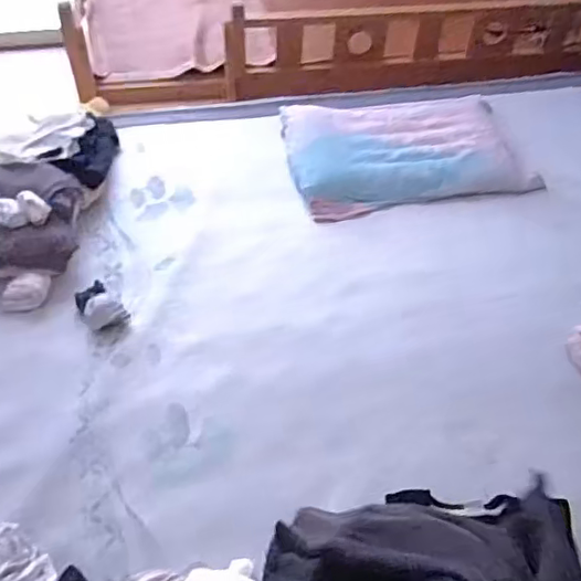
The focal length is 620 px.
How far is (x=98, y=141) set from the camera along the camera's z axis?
1.59 metres

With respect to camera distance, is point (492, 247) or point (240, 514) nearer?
point (240, 514)

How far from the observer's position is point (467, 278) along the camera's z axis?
5.274 ft

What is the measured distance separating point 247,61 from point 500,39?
84.9 centimetres

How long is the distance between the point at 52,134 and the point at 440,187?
1001 mm

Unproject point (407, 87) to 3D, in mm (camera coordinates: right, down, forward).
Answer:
(401, -698, 2141)

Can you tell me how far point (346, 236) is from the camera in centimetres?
161.1

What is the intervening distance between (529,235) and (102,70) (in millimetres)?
1487

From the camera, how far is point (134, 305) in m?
1.34

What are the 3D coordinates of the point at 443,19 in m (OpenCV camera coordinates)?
(0.503, -0.891, 2.045)

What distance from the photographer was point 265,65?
6.659 ft

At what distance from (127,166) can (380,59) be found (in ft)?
3.12

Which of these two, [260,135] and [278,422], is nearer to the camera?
[278,422]

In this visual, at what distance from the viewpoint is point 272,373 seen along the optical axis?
131.4cm

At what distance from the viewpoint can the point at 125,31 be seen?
216.0 centimetres

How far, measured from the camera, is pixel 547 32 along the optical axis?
2.31 metres

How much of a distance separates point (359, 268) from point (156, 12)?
125.2 cm

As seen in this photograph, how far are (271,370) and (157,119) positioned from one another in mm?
938

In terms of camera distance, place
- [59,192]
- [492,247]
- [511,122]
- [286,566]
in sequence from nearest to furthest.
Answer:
[286,566]
[59,192]
[492,247]
[511,122]

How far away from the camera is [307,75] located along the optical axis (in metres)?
2.08

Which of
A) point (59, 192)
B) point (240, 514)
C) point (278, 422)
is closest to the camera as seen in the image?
point (240, 514)

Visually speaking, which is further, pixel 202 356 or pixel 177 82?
pixel 177 82

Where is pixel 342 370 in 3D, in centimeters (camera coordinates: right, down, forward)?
(11.7, 17.8, 138.5)
